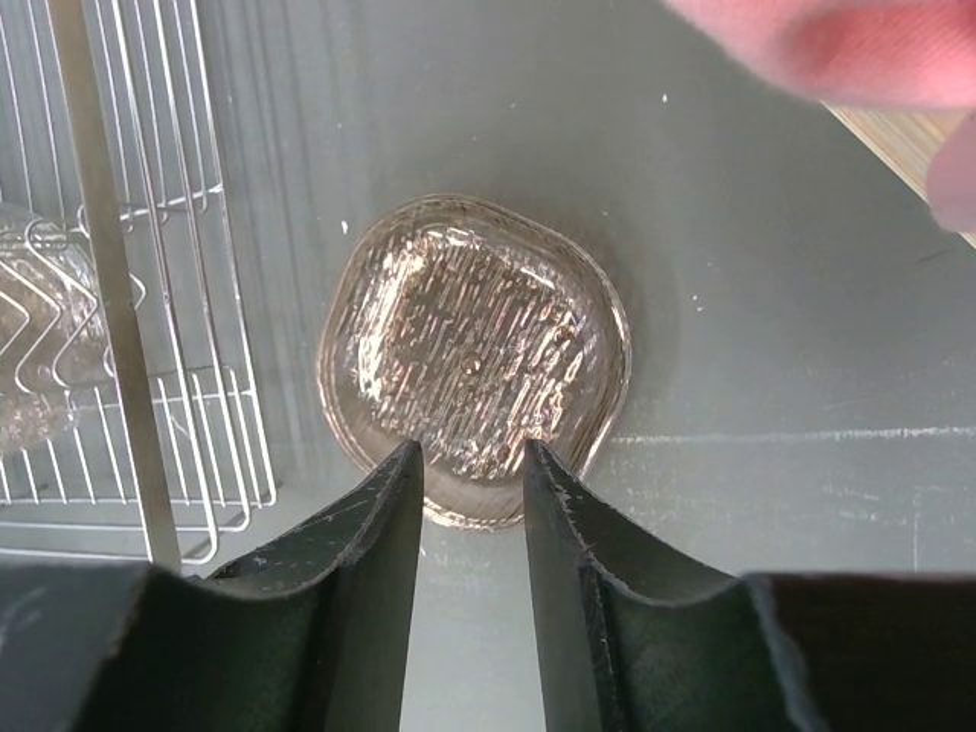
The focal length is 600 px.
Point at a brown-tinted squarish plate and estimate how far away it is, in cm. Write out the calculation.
Position in the image: (476, 336)
Edge pixels: (336, 297), (606, 432)
Apparent size = √((606 − 336)² + (432 − 297)²) = 302 px
Physical size ≈ 14.4 cm
Distance from the camera = focal length × physical size / apparent size = 600 × 14.4 / 302 = 28.6 cm
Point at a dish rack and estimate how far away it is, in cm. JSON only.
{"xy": [83, 494], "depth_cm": 43.3}
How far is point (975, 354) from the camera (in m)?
0.22
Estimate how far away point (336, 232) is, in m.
0.32
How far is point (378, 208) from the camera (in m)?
0.30
